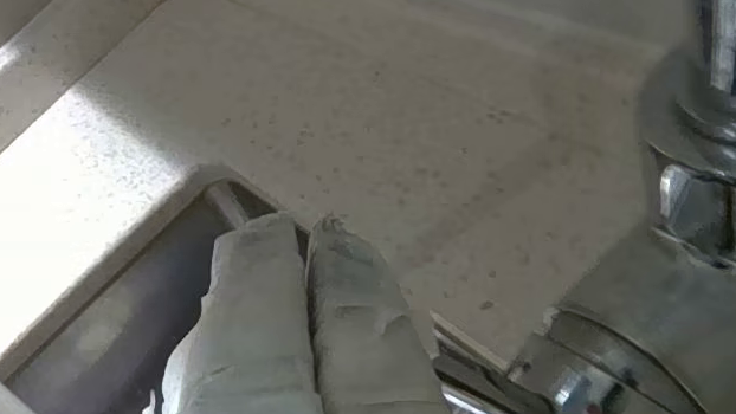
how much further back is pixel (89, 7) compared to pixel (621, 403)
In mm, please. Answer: Just about 288 millimetres.
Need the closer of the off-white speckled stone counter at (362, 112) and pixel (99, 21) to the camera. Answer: The off-white speckled stone counter at (362, 112), by the look of it.
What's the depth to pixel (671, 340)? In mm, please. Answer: 181 millimetres, roughly.
